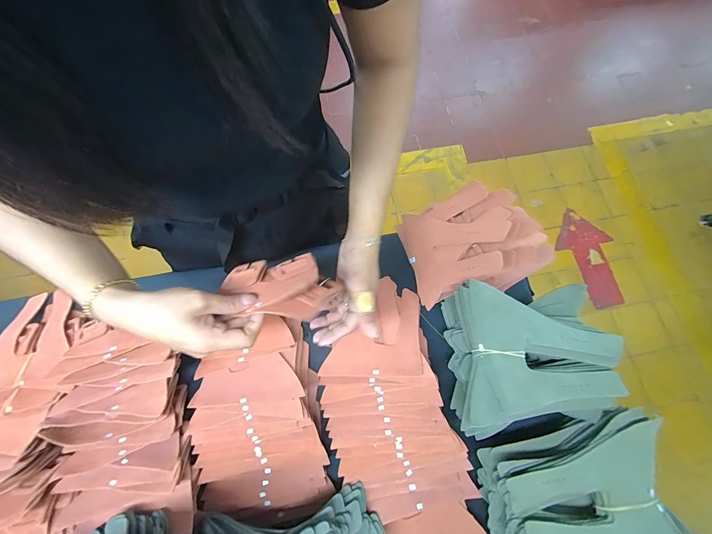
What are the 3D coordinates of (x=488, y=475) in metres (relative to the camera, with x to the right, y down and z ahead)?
(0.175, 0.275, 0.409)

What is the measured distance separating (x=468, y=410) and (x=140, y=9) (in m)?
0.445

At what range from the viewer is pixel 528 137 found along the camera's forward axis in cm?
154.7

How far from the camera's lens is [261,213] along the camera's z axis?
0.394 m

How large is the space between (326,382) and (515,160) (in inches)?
58.29

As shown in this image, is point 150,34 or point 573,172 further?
point 573,172

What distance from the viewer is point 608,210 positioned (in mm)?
1431

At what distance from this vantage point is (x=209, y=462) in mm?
430

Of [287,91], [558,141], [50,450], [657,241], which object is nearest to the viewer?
[287,91]

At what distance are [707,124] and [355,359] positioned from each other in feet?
7.185

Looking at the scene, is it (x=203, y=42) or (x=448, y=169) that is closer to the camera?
(x=203, y=42)

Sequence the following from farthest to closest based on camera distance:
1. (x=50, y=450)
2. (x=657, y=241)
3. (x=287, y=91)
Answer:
(x=657, y=241)
(x=50, y=450)
(x=287, y=91)

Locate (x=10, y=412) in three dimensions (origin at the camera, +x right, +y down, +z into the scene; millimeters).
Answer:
(-475, 200, 426)

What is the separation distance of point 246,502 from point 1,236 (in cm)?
42.1

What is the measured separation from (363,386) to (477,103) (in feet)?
5.480

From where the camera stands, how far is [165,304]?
28.6 cm

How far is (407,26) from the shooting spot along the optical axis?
0.980ft

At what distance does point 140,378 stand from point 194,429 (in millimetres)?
101

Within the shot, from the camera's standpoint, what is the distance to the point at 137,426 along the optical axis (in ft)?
1.317

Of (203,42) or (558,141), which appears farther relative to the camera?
(558,141)

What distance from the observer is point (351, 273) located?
356 mm

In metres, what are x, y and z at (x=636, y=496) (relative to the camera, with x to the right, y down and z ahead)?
(0.327, 0.268, 0.361)

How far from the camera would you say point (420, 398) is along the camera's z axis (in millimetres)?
432
